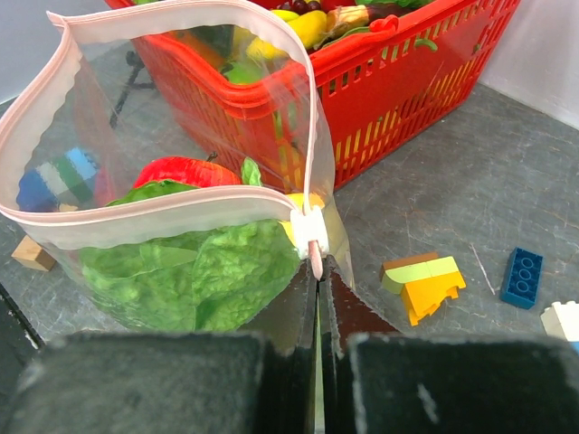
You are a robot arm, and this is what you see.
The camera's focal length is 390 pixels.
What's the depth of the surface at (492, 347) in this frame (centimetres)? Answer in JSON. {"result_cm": 3}
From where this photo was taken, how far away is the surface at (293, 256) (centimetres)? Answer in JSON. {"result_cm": 15}
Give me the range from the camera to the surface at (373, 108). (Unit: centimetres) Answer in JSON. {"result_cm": 41}
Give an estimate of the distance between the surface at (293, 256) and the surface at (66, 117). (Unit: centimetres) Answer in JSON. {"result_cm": 14}
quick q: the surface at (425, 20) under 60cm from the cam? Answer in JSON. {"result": true}
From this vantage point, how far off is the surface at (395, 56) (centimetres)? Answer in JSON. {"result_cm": 36}
